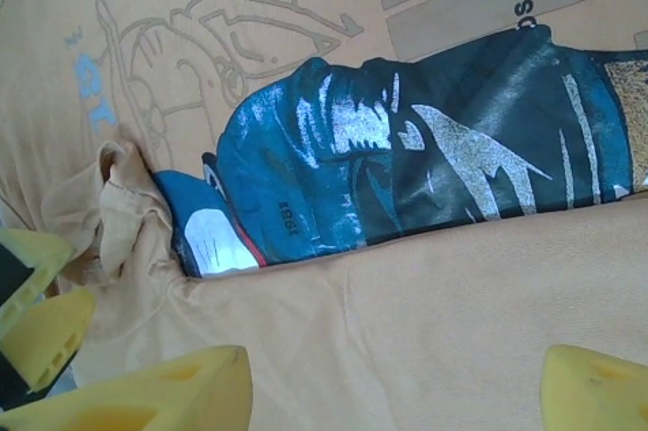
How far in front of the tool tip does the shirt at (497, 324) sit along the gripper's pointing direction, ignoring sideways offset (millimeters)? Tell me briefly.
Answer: Close to 82 mm.
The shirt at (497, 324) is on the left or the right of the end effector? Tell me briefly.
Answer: From what I can see, right.
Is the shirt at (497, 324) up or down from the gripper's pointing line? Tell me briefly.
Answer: You'd move down.
